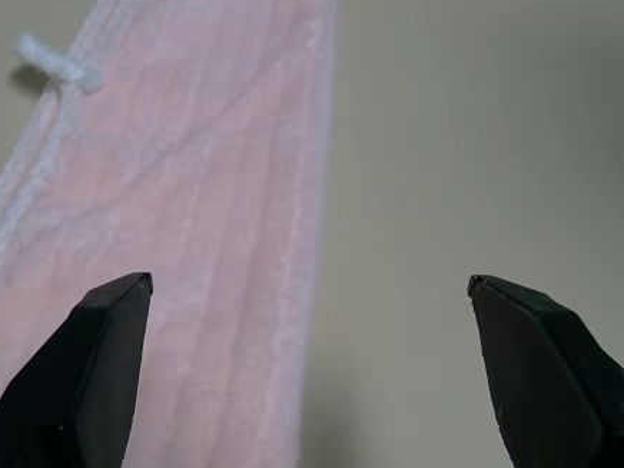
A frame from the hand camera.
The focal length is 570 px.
[request] quick check: point (x=570, y=345) or point (x=162, y=17) closer to cam?
[reply] Point (x=570, y=345).
[request] Report the depth value at point (x=571, y=342).
[reply] 9.1 centimeters.
[request] Work out how far point (x=571, y=342) is from point (x=475, y=420).
[reply] 11.6 centimeters.
[request] In terms of distance from the camera, does point (x=523, y=166) exceed point (x=22, y=325)? Return a boolean.
[reply] True
[request] How far off is point (x=475, y=420) from whoever took this picture?
[reply] 19.7 centimeters.
[request] Give the depth of point (x=515, y=37) relative to the camera.
[reply] 33.4 centimeters.
[request] Please determine how far apart point (x=22, y=325) and point (x=515, y=37) are.
[reply] 30.0 centimeters.
[request] How far are point (x=523, y=166) and point (x=162, y=17) from each other?
[reply] 19.8 centimeters.
